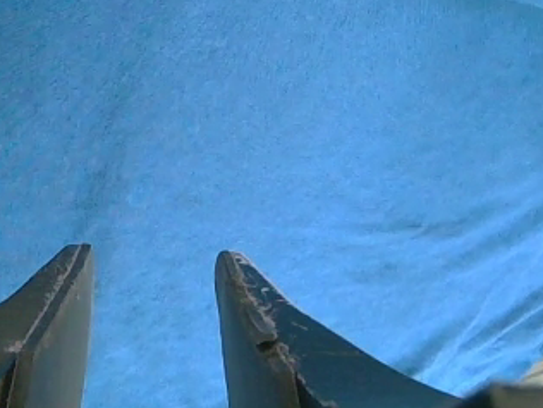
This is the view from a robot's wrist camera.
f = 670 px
(1) How far is the spot at pixel 318,19 from me, looking through this camera? No need to be exact. Answer in a sentence.
Solution: Looking through the camera, the spot at pixel 318,19 is about 243 mm away.
(2) What's nearer the camera in this picture, the spot at pixel 480,133 or the spot at pixel 78,147? Answer in a sentence.
Solution: Out of the spot at pixel 480,133 and the spot at pixel 78,147, closest to the camera is the spot at pixel 78,147.
(3) What is the distance between the camera and the spot at pixel 466,357? No need to be exact. Answer in a sentence.
Solution: Seen from the camera, the spot at pixel 466,357 lies at a depth of 468 mm.
(4) Please give distance of the spot at pixel 318,19 from the spot at pixel 78,147. No need to be exact. Answer in a sentence.
Solution: Measured point to point, the spot at pixel 318,19 and the spot at pixel 78,147 are 98 mm apart.
